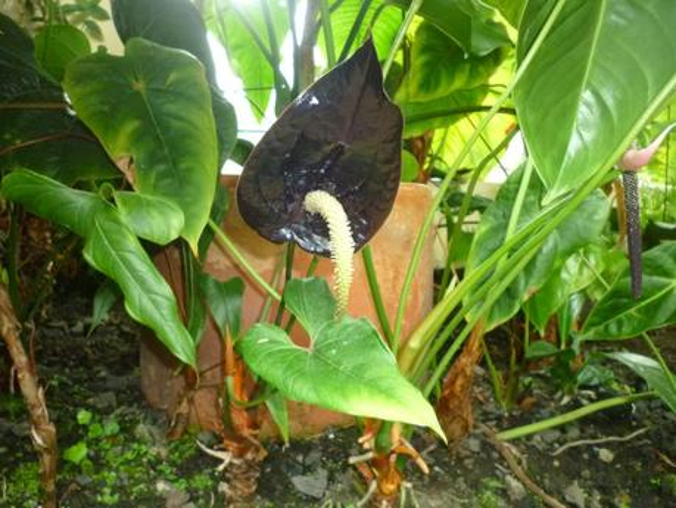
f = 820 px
<question>Looking at the plant root located at <600, 441>, how wide is it in cm? Number only.</question>
<answer>0.4</answer>
<question>the plant stalk located at <572, 415> how wide
[cm] Number only.</question>
<answer>0.7</answer>
